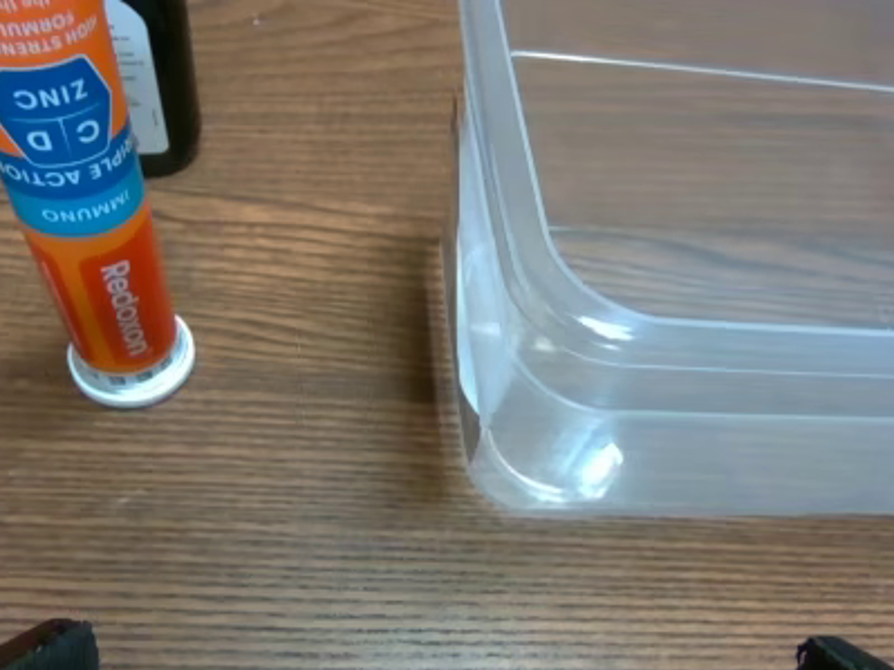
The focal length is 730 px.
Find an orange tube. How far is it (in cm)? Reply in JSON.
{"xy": [28, 52], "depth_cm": 11.8}
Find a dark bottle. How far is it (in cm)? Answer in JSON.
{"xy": [166, 104], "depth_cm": 22.9}
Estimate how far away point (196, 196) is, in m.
0.249
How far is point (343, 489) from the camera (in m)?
0.203
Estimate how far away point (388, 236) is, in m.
0.255
